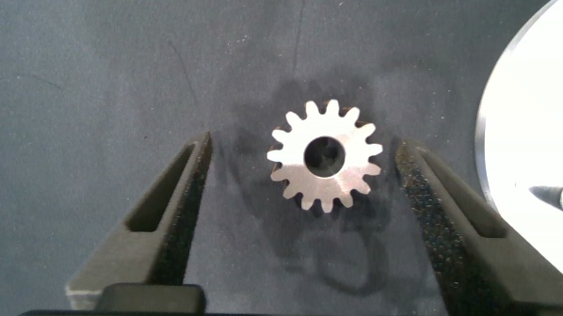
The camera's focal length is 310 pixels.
nearest to cam (the disc at [533, 125]|the spot at [72, 254]) ... the disc at [533, 125]
farthest of the spot at [13, 61] and the spot at [163, 255] ... the spot at [13, 61]
viewer distance to the spot at [529, 86] ... 12 centimeters
